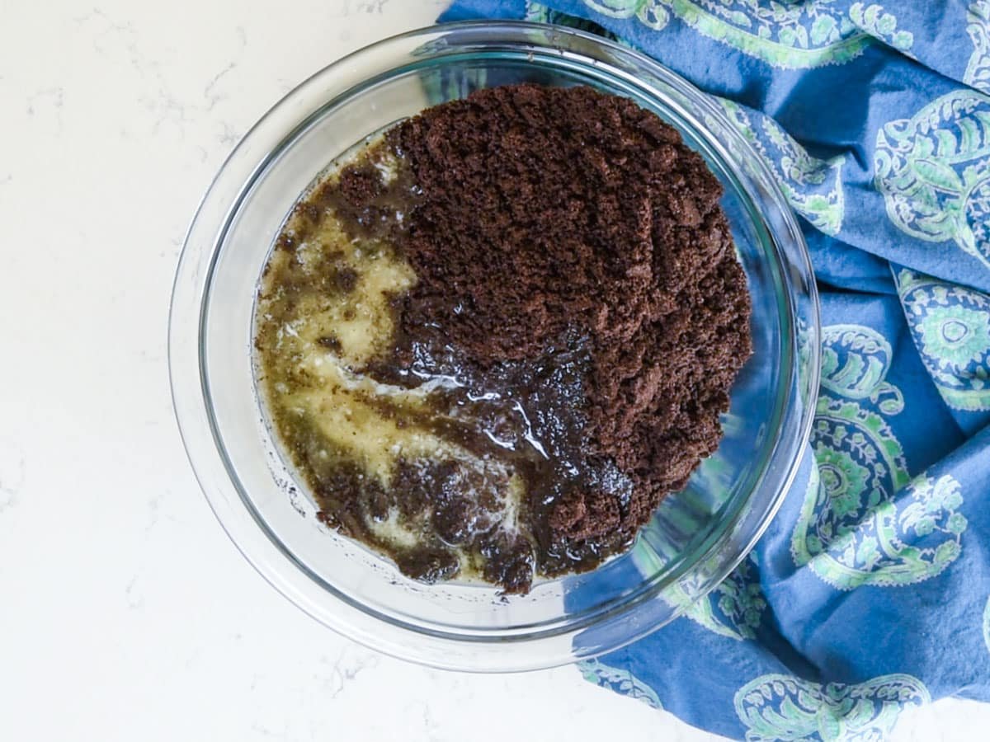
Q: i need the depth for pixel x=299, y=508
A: 0.488 m
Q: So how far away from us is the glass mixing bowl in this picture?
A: 0.488 m
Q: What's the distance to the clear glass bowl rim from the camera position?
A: 0.471 m
